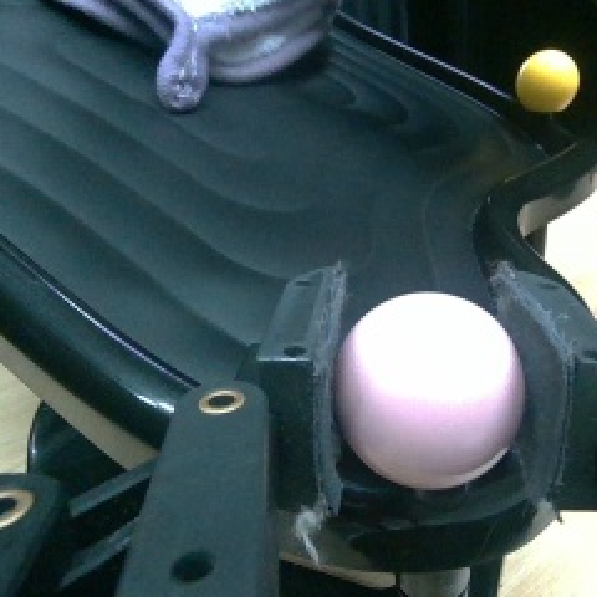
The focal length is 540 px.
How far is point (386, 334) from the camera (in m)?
0.090
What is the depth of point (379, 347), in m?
0.088
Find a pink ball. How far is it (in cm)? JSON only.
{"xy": [431, 379], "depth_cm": 8.4}
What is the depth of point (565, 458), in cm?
7.9
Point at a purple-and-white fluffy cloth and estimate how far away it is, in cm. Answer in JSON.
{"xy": [232, 41], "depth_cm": 23.5}
